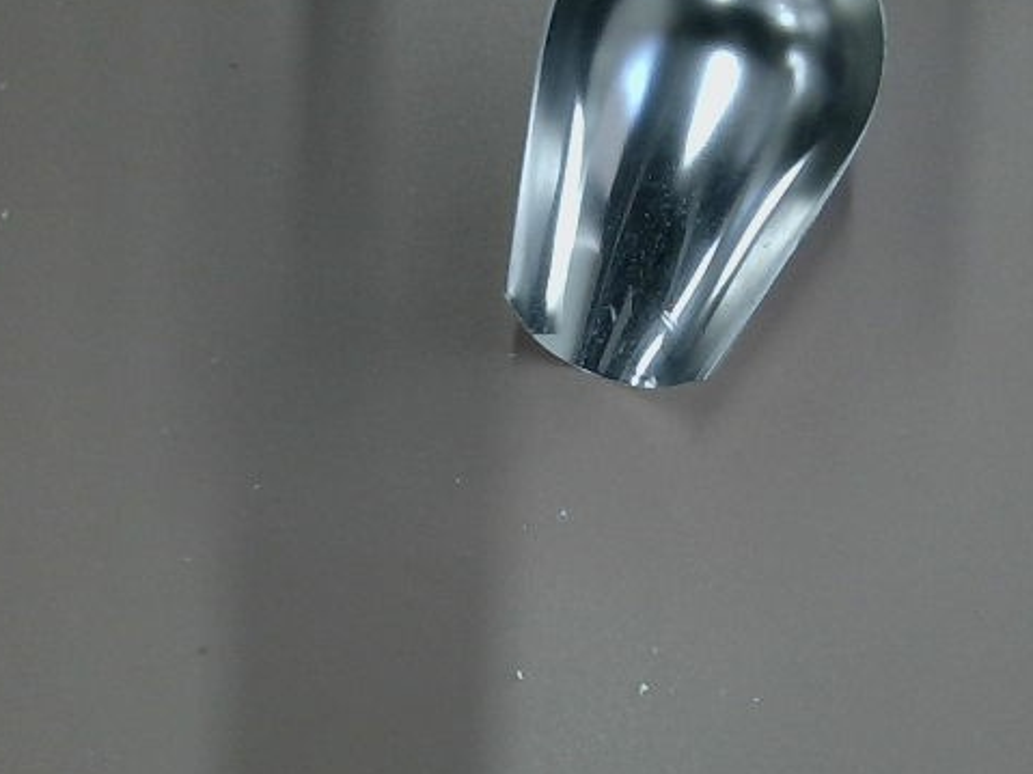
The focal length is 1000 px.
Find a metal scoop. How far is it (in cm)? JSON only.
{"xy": [708, 89], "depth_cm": 29.7}
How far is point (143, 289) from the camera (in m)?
0.329
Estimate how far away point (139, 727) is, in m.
0.334
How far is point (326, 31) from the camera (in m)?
0.325
